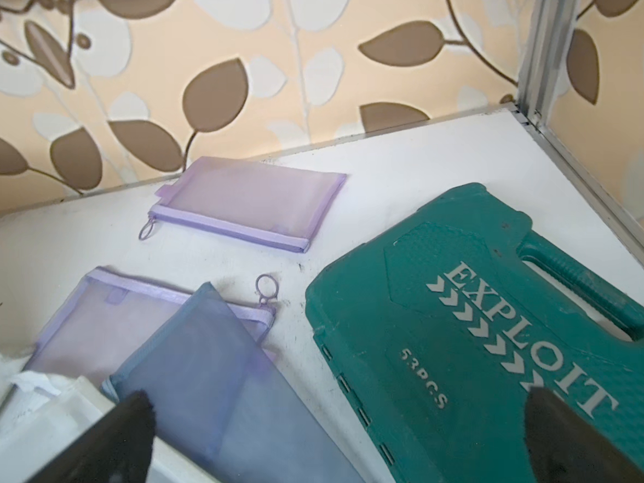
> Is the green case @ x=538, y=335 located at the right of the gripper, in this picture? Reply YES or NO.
YES
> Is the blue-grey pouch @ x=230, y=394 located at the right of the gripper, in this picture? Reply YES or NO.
NO
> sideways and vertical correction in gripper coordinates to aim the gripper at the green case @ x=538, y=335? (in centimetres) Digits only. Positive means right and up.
(13.2, -9.0)
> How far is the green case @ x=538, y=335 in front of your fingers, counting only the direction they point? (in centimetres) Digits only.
11.6
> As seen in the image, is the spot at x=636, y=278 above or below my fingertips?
above
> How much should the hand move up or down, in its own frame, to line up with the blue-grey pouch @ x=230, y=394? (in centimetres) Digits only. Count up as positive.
-15.9
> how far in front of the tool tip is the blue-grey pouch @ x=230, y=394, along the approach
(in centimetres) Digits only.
12.7
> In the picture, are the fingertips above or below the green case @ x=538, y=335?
below
